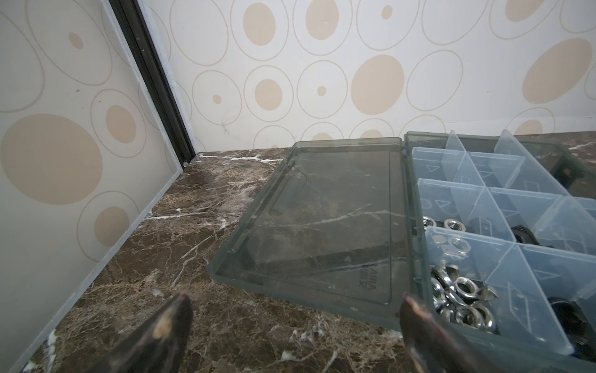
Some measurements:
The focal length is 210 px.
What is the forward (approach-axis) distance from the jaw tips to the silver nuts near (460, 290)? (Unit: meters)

0.07 m or so.

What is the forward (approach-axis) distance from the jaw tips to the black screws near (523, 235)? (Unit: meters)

0.10 m or so.

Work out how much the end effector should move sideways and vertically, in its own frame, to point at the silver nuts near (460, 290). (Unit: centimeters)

Move 15 cm right and 8 cm down.

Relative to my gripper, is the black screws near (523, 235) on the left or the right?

Right, I think.

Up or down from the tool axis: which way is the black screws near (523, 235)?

It's down.

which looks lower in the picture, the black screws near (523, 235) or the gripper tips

In the picture, the gripper tips appear lower than the black screws near (523, 235).

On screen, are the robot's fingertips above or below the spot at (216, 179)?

In the image, the robot's fingertips are below the spot at (216, 179).

